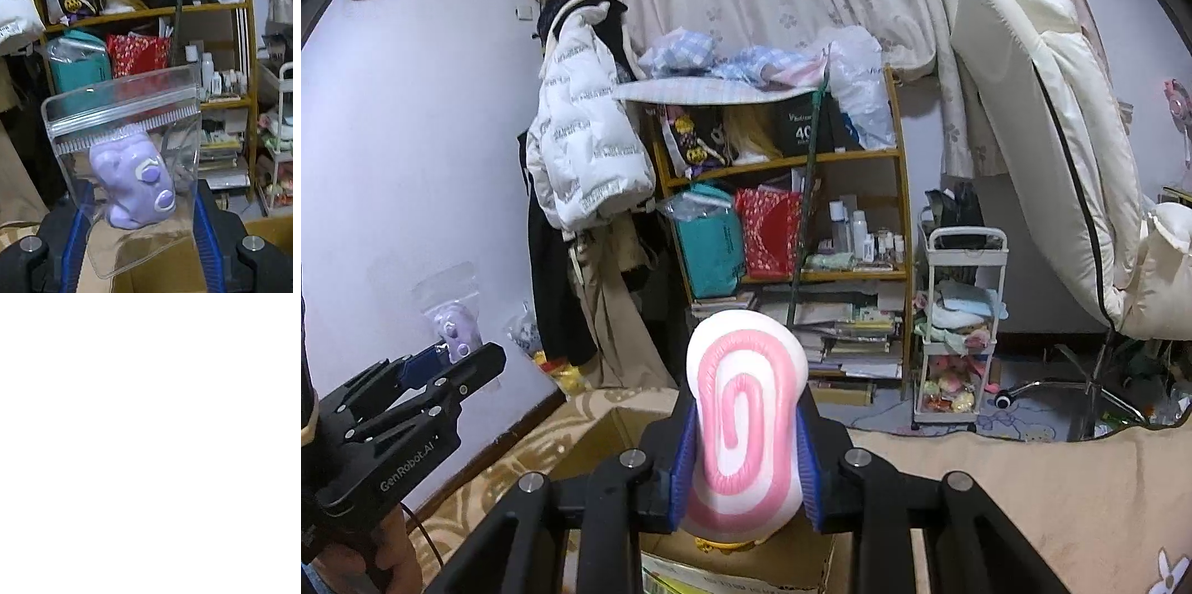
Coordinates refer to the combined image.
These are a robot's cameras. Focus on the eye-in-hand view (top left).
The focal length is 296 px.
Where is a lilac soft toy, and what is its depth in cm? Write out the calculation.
Position in the image: (133, 182)
Opposite edges: (102, 189), (168, 171)
Size in the image = √((168 - 102)² + (189 - 171)²) = 68 px
Physical size ≈ 2.4 cm
Depth = focal length × physical size / size in the image = 296 × 2.4 / 68 = 10.4 cm
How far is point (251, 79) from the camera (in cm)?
92.6
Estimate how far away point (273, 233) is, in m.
0.284
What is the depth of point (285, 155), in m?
0.832
